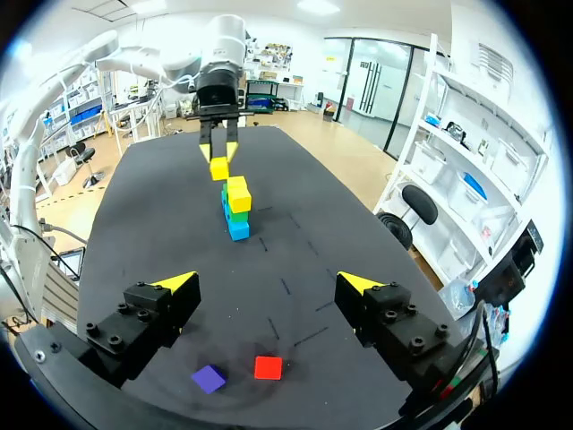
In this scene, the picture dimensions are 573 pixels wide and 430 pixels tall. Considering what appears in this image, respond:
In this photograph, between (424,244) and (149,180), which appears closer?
(149,180)

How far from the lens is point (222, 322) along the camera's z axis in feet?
0.735

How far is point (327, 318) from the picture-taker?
9.57 inches

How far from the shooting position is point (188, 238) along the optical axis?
1.059 ft

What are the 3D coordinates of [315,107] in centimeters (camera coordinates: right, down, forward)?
(106.7, -266.3, 438.6)

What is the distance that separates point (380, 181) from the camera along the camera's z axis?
2.216 metres

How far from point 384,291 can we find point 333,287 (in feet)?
0.808

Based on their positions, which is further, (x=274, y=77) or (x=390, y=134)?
(x=274, y=77)

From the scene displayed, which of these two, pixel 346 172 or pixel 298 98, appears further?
pixel 298 98

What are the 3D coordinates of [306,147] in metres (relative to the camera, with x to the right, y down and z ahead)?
(0.464, -0.907, 2.645)

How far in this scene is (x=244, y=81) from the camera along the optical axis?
3.106m

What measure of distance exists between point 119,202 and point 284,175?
45.3 centimetres

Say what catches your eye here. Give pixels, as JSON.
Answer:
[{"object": "purple cube", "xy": [208, 379]}]

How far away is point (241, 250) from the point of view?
321 millimetres

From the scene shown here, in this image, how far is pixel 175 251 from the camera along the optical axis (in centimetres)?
29.8

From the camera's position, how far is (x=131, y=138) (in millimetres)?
2470

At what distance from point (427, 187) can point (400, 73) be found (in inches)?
118.23

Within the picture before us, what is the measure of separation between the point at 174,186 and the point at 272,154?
12.85 inches
